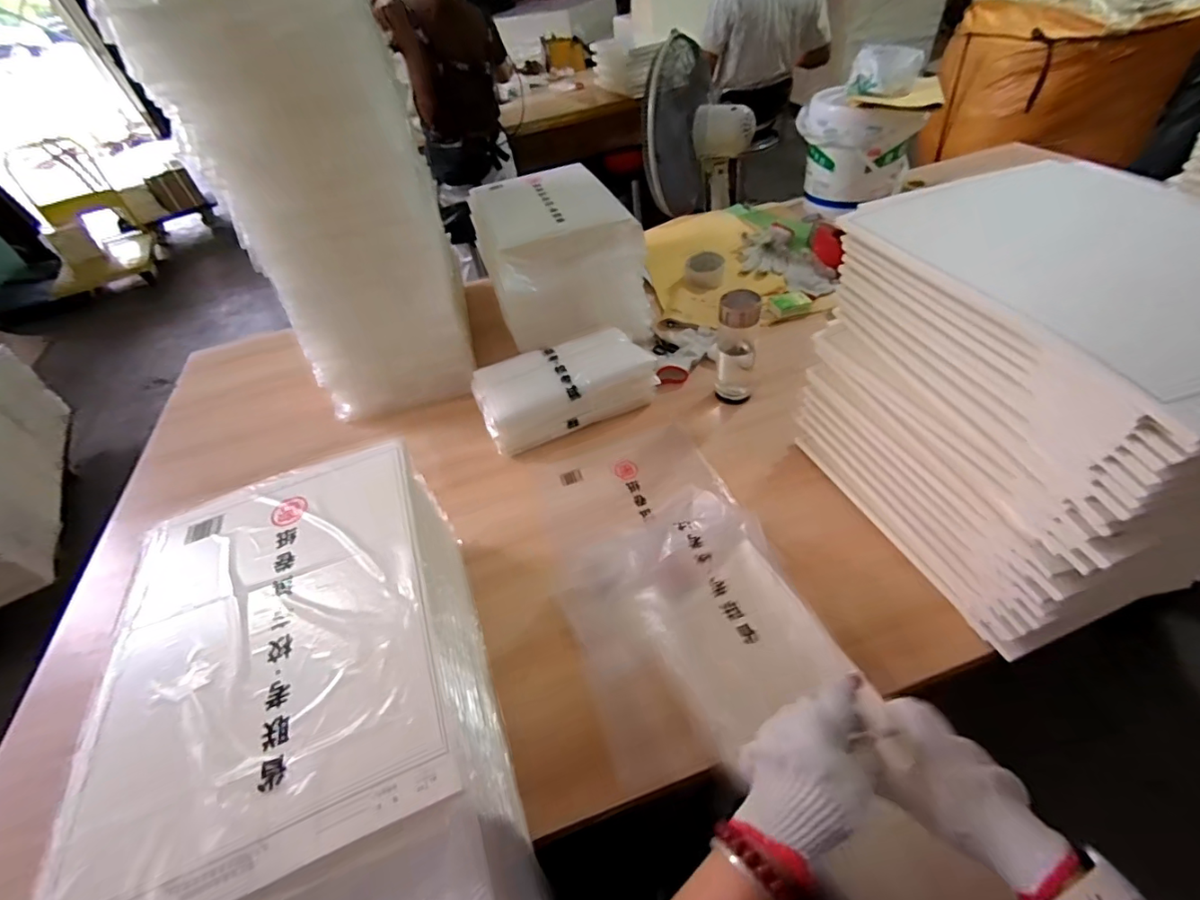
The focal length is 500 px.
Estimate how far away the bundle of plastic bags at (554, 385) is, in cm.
91.3
